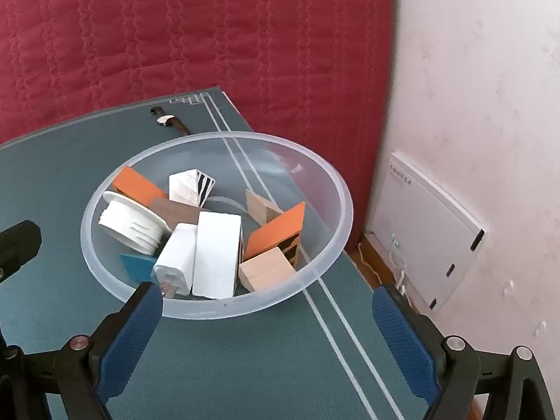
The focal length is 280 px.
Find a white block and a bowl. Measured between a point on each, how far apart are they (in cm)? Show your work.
White block: at (218, 251), depth: about 18.5 cm
Bowl: at (268, 165), depth: about 30.4 cm
Gap in the image plane: about 8.2 cm
Depth gap = 30.4 - 18.5 = 11.9 cm
Distance = sqrt(gap in the image plane^2 + depth gap^2) = sqrt(8.2^2 + 11.9^2) = 14.5 cm
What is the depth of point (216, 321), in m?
0.172
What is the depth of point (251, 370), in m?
0.147
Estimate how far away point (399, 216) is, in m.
0.834
